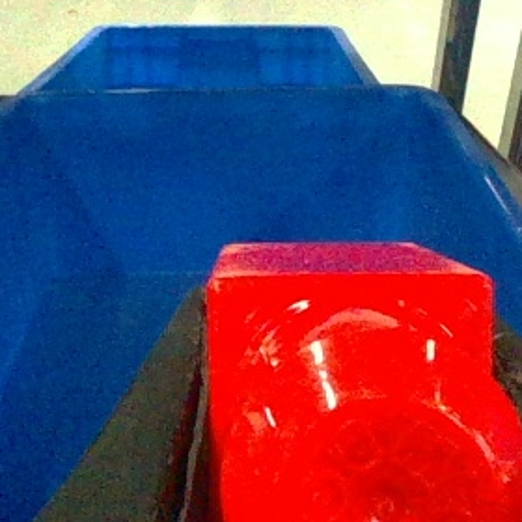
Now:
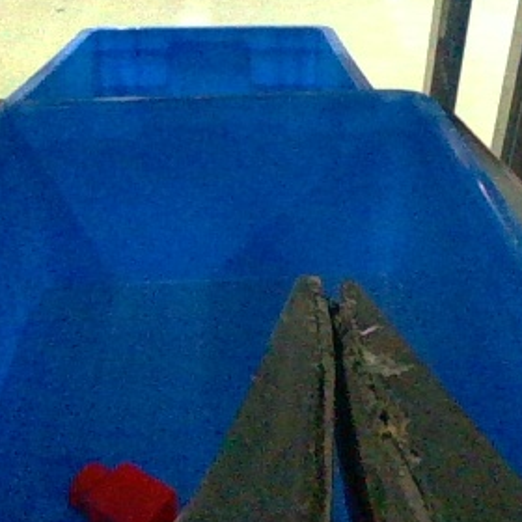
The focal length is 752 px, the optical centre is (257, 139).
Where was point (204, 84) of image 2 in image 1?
[213, 82]
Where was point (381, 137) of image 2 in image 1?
[389, 131]
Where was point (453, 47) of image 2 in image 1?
[461, 49]
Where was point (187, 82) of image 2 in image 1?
[197, 80]
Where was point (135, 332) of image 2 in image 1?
[143, 321]
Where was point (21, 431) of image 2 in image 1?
[31, 414]
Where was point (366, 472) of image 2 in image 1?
on the gripper
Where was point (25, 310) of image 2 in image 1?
[36, 297]
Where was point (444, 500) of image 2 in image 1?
on the gripper
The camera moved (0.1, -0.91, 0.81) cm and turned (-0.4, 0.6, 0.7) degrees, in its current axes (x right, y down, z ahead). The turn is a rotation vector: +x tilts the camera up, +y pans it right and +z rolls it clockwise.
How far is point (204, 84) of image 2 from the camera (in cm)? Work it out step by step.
Same point in image 1: (213, 82)
Lens distortion: small
Corrected for the turn = (213, 82) rotated by (0.4, -0.6, -0.7) degrees = (204, 77)
Disparity in y = 77 - 84 = -7 px, too small to triangulate
Depth: about 102.8 cm
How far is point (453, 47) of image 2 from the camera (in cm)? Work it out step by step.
Same point in image 1: (461, 49)
Lens distortion: small
Corrected for the turn = (461, 49) rotated by (0.4, -0.6, -0.7) degrees = (452, 41)
Disparity in y = 41 - 47 = -6 px, too small to triangulate
Depth: about 100.5 cm
